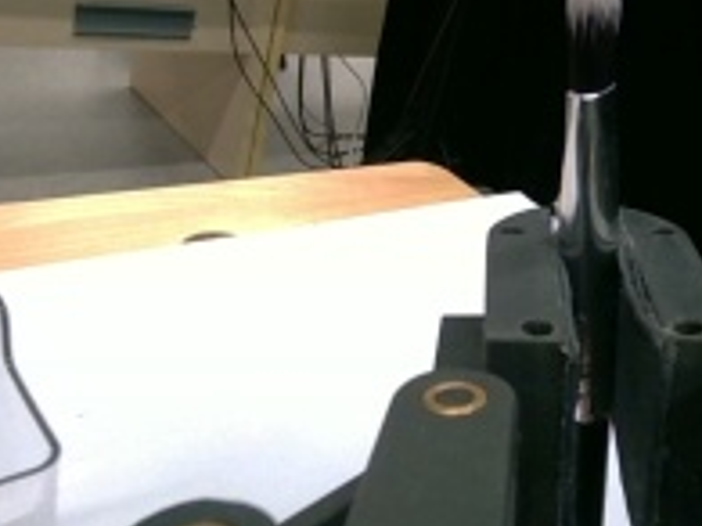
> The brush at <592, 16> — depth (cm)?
about 8.4 centimetres
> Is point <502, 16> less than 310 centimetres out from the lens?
yep
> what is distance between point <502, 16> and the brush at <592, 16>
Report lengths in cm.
about 149.6 centimetres
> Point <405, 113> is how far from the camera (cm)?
about 156.9 centimetres
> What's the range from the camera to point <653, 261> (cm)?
about 9.0 centimetres
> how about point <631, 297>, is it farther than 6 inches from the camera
nope
